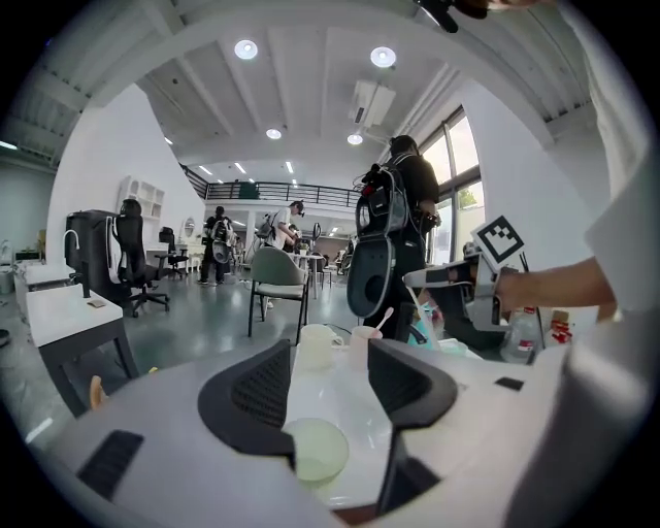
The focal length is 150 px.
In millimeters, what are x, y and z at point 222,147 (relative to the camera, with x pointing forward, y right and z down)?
(5088, -4627, -5111)

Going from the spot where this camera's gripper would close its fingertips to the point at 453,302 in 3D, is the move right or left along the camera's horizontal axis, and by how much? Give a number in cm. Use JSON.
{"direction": "right", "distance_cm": 20.5}

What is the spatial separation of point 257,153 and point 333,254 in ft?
18.920

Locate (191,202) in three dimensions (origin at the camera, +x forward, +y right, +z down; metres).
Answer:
(3.372, -3.835, -1.736)

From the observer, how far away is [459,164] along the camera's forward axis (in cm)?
245.1

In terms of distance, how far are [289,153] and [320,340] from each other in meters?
7.264

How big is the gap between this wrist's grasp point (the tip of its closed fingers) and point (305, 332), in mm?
303

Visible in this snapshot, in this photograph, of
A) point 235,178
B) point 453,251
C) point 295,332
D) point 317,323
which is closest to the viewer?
point 295,332

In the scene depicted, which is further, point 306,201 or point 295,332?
point 306,201

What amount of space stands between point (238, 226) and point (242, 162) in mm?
2975

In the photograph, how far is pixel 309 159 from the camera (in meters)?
5.729

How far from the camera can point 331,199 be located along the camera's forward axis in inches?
242.82

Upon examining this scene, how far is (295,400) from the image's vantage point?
9.82 inches

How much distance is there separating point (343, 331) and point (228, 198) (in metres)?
6.870

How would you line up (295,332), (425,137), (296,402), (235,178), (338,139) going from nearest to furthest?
(296,402), (295,332), (425,137), (338,139), (235,178)

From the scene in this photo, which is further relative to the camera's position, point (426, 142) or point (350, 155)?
point (350, 155)

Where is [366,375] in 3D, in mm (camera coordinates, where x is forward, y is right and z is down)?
(343, 99, 287)

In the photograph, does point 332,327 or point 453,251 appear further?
point 453,251

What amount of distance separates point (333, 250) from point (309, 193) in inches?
113.41

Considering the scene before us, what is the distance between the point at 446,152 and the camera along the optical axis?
2.780m

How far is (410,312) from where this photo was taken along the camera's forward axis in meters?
0.398

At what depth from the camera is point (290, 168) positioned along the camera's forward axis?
6103 mm

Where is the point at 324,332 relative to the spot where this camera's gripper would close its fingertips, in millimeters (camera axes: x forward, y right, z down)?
(285, -17, 129)

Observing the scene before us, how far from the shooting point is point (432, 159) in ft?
10.917

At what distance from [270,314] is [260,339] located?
60.4cm

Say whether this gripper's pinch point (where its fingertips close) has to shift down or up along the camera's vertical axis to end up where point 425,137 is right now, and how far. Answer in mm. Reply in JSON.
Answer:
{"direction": "up", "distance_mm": 3731}

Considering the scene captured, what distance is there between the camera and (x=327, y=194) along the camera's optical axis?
20.143 feet
